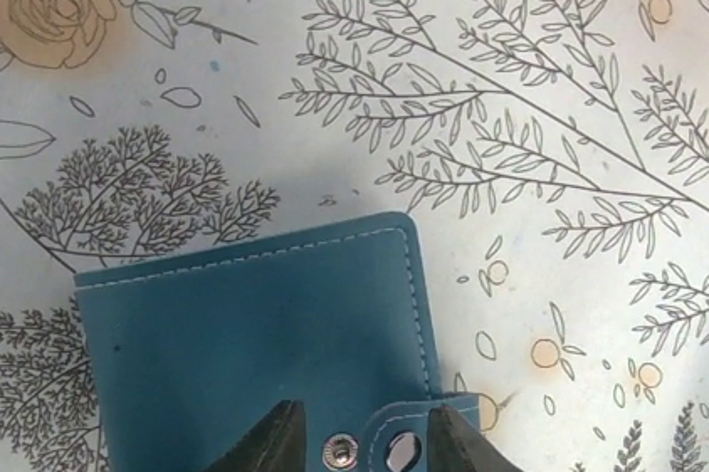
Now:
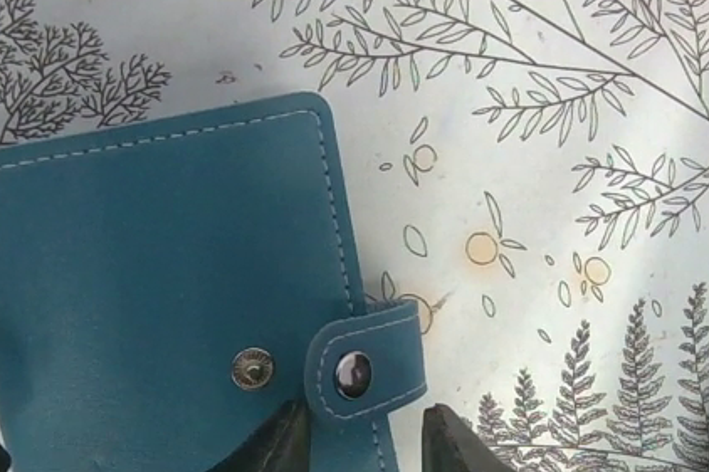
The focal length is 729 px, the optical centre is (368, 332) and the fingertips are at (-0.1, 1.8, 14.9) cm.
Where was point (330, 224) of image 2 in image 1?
[412, 326]
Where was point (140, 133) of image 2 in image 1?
[250, 249]
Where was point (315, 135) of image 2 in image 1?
[401, 248]
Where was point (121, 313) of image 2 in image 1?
[229, 407]
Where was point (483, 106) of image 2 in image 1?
[551, 227]
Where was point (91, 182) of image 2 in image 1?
[206, 289]
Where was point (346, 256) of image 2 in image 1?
[426, 354]
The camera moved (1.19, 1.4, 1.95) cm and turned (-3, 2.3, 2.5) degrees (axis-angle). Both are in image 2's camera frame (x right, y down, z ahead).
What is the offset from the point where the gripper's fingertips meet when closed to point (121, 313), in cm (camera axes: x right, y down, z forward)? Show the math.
In image 1: (229, 407)
Lens distortion: small
Without the rotation = (229, 407) rotated by (3, -2.3, -2.5) degrees = (202, 376)
Parallax in x = 202 - 121 = 81 px
Pixels from centre = 202 - 368 = -166 px
Depth = (focal length * move right - pixels from centre * move ahead) / parallax = (729 * 1.19 - (-166) * 1.95) / 81 = (867.51 - (-323.7)) / 81 = 1191.21 / 81 = 14.7 cm
Right of the camera = (x - centre x) * depth / focal length = (121 - 368) * 14.7 / 729 = -5.0 cm
Down from the camera = (y - centre y) * depth / focal length = (313 - 332) * 14.7 / 729 = -0.4 cm
From the fingertips = (right, down, depth) - fingertips = (-5.0, -0.4, 14.7) - (-0.1, 1.8, 14.9) = (-4.9, -2.2, -0.2) cm
If I closed now, would that point be between the fingertips? no
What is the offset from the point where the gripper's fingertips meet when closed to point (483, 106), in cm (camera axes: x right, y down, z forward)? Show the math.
In image 1: (551, 227)
Lens distortion: small
Without the rotation = (551, 227) rotated by (3, -2.3, -2.5) degrees = (516, 182)
Parallax in y = 182 - 106 = 76 px
Pixels from centre = 182 - 332 = -150 px
Depth = (focal length * move down - pixels from centre * move ahead) / parallax = (729 * 1.4 - (-150) * 1.95) / 76 = (1020.6 - (-292.5)) / 76 = 1313.1 / 76 = 17.3 cm
Right of the camera = (x - centre x) * depth / focal length = (483 - 368) * 17.3 / 729 = 2.7 cm
Down from the camera = (y - centre y) * depth / focal length = (106 - 332) * 17.3 / 729 = -5.4 cm
From the fingertips = (right, down, depth) - fingertips = (2.7, -5.4, 17.3) - (-0.1, 1.8, 14.9) = (2.8, -7.2, 2.4) cm
If I closed now, would that point be between the fingertips? no
